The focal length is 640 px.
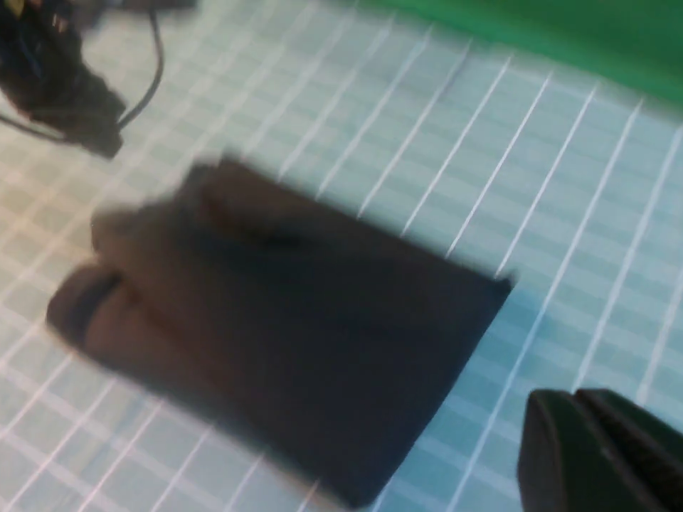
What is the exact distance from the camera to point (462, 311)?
1.734 ft

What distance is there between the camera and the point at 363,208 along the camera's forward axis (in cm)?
62.6

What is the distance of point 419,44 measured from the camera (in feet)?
2.416

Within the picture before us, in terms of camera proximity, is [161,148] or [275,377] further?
[161,148]

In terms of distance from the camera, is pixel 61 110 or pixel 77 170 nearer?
pixel 61 110

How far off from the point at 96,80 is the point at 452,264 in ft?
1.073

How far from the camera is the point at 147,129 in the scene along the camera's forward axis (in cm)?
69.7

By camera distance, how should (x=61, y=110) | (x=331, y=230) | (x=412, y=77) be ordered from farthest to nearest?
(x=412, y=77)
(x=331, y=230)
(x=61, y=110)

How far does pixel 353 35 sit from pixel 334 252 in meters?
0.313

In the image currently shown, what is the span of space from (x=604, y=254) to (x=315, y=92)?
1.127 feet

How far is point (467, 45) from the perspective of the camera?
73.1cm

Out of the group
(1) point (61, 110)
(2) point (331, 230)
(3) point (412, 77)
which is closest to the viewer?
(1) point (61, 110)

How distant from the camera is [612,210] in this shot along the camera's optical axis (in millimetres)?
609

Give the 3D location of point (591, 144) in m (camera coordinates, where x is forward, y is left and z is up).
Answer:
(0.650, -0.250, 0.111)

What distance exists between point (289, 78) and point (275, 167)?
0.125 m

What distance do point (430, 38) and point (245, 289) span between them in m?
0.384

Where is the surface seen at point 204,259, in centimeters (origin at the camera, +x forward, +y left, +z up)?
(56.6, 12.0, -0.3)

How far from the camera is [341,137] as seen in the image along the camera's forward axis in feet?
2.217

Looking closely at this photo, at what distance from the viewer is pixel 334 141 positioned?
673 millimetres

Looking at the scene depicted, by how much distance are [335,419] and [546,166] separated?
13.10 inches

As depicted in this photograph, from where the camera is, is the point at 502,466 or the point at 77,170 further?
the point at 77,170

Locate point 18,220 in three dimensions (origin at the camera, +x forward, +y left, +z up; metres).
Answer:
(0.642, 0.320, 0.035)

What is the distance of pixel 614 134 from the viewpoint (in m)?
0.655
